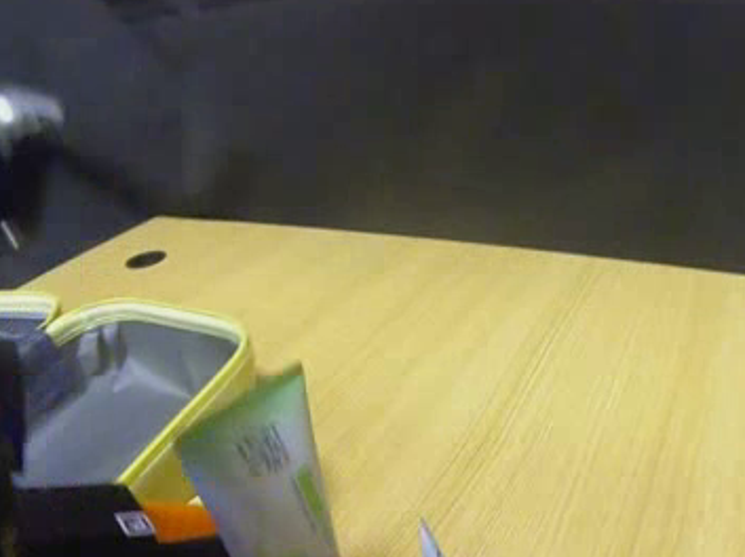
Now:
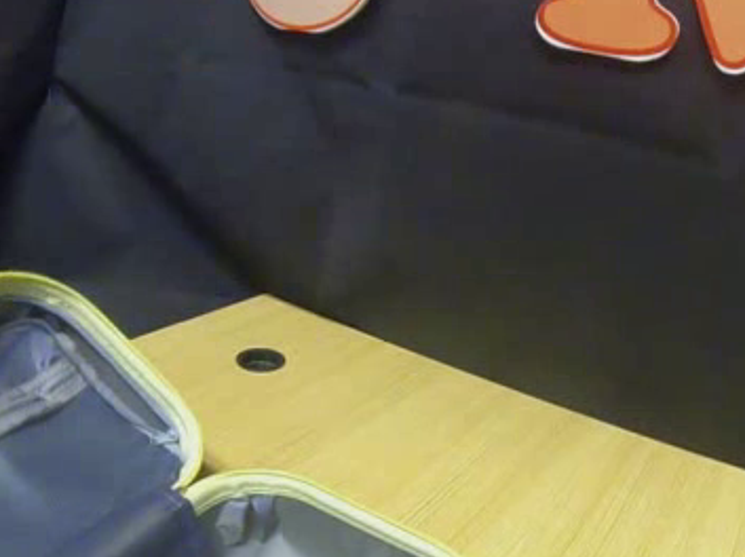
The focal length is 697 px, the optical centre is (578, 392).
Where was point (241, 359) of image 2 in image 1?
[129, 263]
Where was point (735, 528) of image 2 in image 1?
[545, 312]
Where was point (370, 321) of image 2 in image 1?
[241, 211]
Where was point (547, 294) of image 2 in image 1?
[358, 138]
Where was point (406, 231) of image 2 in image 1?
[240, 121]
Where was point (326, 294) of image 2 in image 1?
[195, 195]
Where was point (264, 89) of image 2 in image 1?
[110, 44]
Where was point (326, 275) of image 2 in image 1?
[190, 179]
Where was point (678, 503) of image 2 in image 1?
[495, 284]
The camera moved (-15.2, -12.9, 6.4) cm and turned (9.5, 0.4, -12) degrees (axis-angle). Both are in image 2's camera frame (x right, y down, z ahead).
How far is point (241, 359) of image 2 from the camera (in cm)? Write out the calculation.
In image 1: (129, 263)
Lens distortion: too large to triangulate
Depth by eye ≈ 67.7 cm
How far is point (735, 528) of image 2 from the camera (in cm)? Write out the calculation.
In image 1: (545, 312)
Lens distortion: too large to triangulate
Depth by eye ≈ 55.9 cm
